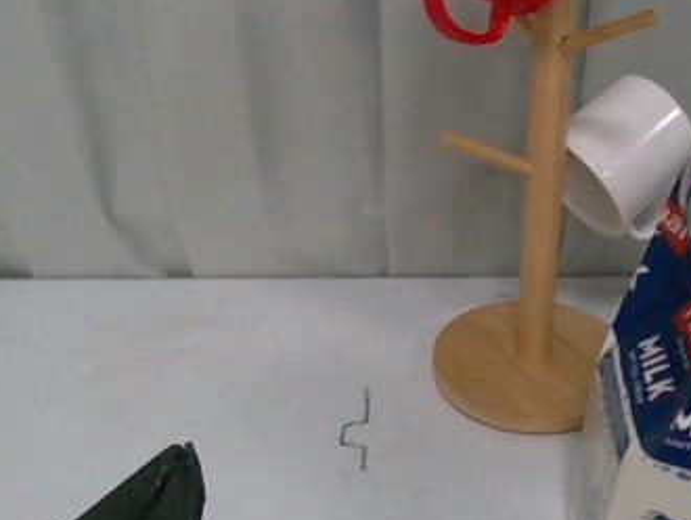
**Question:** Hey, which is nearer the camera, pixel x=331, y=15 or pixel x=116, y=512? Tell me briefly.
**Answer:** The nearer one is pixel x=116, y=512.

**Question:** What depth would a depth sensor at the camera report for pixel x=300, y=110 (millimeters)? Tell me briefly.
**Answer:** Depth: 529 mm.

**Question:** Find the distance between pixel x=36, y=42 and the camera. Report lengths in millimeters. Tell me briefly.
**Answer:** Approximately 512 mm.

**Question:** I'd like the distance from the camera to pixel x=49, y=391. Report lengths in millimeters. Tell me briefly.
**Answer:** It's roughly 533 mm from the lens.

